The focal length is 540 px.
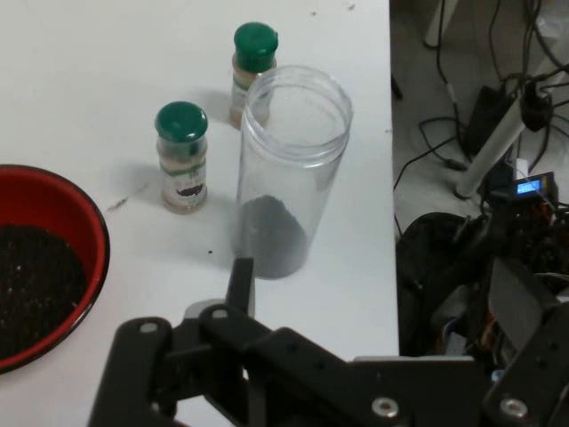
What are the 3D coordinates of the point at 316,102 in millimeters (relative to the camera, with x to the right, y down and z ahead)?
(19, -65, 317)

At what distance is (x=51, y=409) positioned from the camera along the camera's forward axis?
0.37 metres

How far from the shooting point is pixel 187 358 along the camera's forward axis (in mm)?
125

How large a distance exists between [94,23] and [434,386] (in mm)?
546

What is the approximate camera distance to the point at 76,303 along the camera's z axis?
38.3 centimetres

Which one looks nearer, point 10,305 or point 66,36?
point 10,305

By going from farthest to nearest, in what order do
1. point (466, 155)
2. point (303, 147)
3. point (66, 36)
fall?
point (466, 155) > point (66, 36) > point (303, 147)

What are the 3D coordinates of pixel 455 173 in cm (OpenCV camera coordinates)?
(37.6, -8.6, 118.9)

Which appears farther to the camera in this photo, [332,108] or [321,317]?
[321,317]

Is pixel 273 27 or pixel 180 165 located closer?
pixel 180 165

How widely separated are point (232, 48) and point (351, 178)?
0.627ft

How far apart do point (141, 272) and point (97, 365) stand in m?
0.08

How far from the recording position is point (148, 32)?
554 millimetres

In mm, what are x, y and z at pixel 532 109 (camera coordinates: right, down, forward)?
(331, -138, 729)

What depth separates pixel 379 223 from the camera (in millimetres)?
473

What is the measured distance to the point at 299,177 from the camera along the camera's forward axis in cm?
30.7

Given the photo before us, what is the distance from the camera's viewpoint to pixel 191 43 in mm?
554

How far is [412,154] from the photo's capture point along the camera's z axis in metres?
1.21

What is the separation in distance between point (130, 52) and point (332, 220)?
266 millimetres

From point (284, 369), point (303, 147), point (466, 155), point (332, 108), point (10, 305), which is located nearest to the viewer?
point (284, 369)

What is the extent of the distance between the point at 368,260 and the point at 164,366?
0.35 m

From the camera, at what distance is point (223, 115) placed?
1.686 feet

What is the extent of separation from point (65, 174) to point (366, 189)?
0.26 metres
